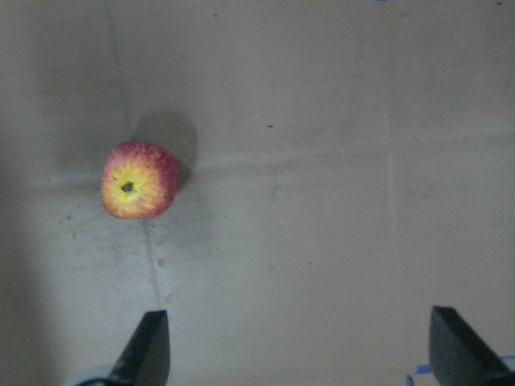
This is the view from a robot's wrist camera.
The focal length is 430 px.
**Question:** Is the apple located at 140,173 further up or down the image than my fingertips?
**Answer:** Up.

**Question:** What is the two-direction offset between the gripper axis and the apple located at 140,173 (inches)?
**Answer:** 4.6 in left, then 1.3 in up.

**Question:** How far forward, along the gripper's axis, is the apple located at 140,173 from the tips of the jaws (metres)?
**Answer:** Approx. 0.198 m.

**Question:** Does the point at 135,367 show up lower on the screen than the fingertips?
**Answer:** Yes.

